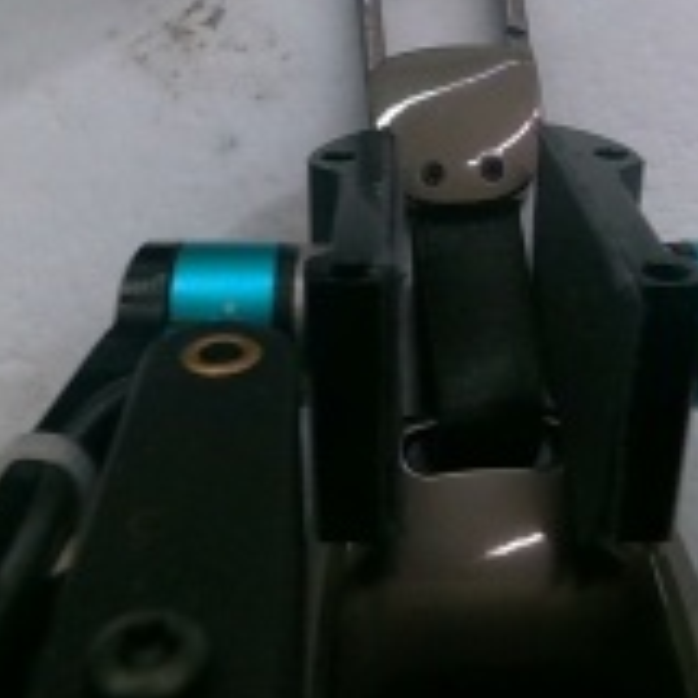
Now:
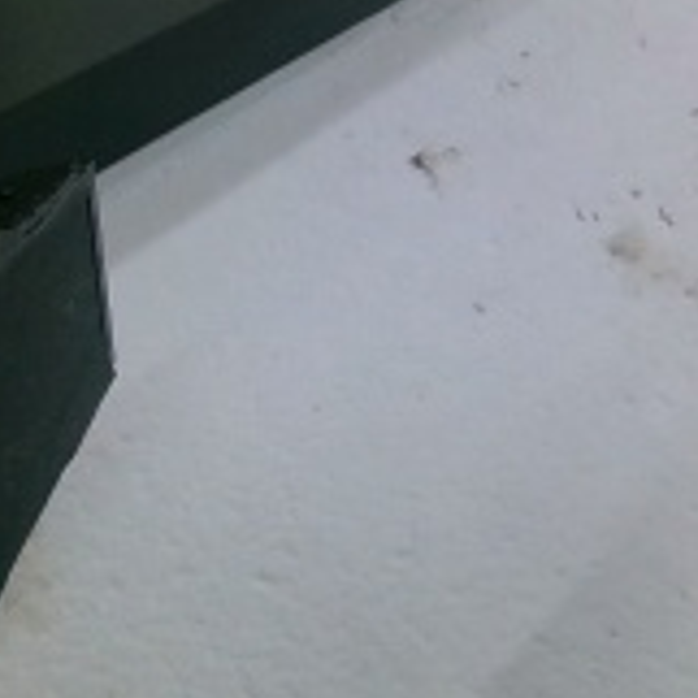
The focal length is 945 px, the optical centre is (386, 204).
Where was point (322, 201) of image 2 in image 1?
out of view
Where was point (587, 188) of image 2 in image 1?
out of view
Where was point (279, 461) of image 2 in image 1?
out of view
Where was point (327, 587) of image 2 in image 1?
out of view
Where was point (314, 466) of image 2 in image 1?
out of view
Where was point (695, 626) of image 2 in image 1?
out of view
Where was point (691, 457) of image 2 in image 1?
out of view
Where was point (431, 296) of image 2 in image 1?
out of view
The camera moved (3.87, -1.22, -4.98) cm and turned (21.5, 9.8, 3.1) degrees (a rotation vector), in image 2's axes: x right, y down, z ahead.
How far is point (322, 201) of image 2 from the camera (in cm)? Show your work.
Same point in image 1: out of view, so can't triangulate
Estimated depth ≈ 21.4 cm
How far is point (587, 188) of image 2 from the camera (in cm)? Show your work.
Same point in image 1: out of view, so can't triangulate
Estimated depth ≈ 22.6 cm
